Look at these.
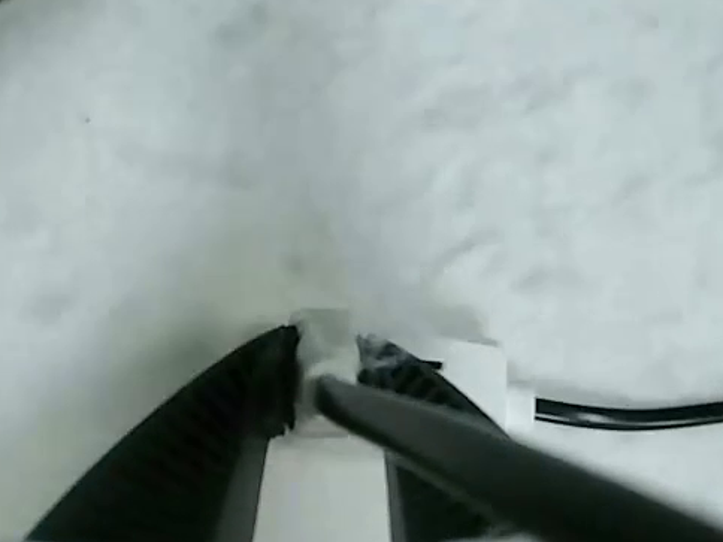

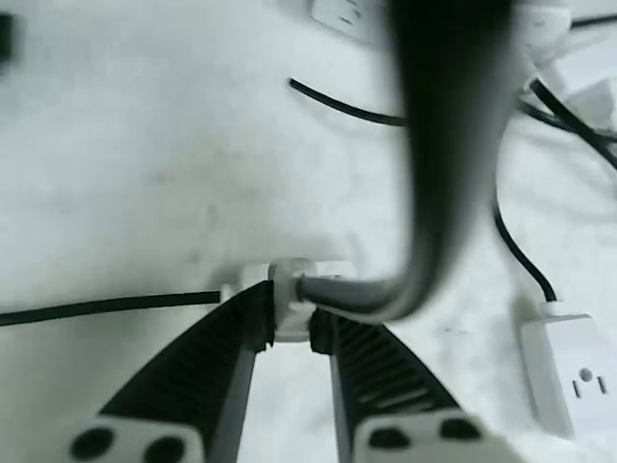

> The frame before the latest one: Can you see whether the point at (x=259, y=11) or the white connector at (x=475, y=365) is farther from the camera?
The point at (x=259, y=11) sits farther back.
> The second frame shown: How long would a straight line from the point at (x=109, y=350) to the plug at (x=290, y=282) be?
Approximately 10.8 cm.
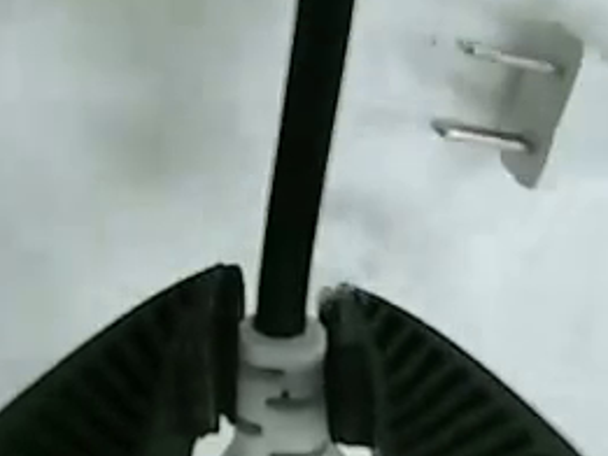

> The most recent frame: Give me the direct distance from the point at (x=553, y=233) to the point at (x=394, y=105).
Around 3.5 cm, point to point.
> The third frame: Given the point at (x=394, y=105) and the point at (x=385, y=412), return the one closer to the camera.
The point at (x=385, y=412) is the nearer one.
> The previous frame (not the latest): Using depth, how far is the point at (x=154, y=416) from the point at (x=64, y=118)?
I get 17.9 cm.
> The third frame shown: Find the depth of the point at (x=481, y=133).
Approximately 16.5 cm.
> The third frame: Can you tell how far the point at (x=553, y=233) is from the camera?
It's roughly 17.3 cm from the lens.
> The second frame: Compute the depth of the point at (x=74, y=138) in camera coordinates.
That's 20.7 cm.
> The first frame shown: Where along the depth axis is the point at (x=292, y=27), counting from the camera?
About 20.7 cm from the camera.
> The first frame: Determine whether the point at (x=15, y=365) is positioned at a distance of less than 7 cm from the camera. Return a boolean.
false
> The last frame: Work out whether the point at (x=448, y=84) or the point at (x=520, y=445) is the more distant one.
The point at (x=448, y=84) is the farther one.
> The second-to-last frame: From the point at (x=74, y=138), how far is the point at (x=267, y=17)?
My estimate is 11.6 cm.
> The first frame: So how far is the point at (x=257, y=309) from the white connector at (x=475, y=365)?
About 5.8 cm, straight-line.
